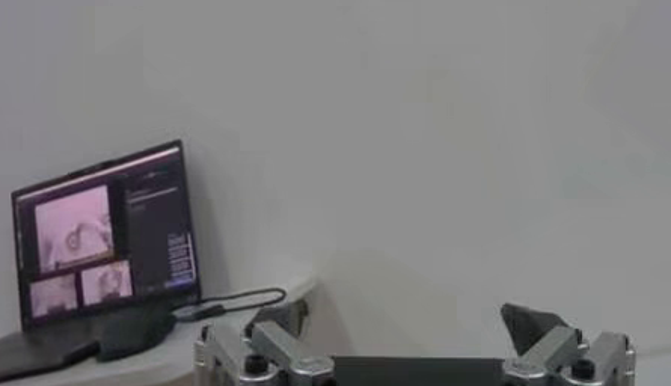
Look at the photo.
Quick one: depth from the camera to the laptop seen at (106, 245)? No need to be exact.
about 87cm

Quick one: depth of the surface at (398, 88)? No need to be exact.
about 73cm

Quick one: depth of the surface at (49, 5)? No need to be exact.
about 95cm

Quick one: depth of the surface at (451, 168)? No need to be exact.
about 71cm

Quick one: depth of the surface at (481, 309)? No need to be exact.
about 70cm

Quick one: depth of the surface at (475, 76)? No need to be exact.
about 69cm

